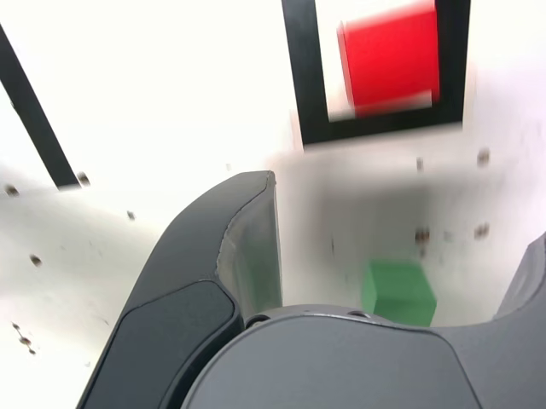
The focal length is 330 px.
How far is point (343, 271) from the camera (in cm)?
25.8
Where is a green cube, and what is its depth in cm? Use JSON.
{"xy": [397, 293], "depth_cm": 22.0}
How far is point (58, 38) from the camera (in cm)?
20.2
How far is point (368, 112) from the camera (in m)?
0.203
